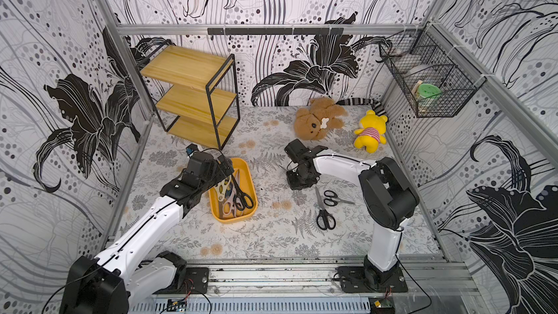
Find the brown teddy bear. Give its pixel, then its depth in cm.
(312, 123), 103.5 cm
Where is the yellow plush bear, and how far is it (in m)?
(373, 126), 1.063 m
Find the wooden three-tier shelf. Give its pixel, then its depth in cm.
(190, 89), 81.7 cm
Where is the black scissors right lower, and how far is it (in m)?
(325, 220), 0.873 m
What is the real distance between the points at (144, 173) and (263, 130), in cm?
55.0
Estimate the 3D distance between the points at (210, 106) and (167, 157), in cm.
36.0
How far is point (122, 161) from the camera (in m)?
1.03
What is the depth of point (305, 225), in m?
0.86
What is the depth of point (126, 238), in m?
0.46
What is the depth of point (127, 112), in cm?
106.8
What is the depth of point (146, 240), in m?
0.47
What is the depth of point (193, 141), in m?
1.10
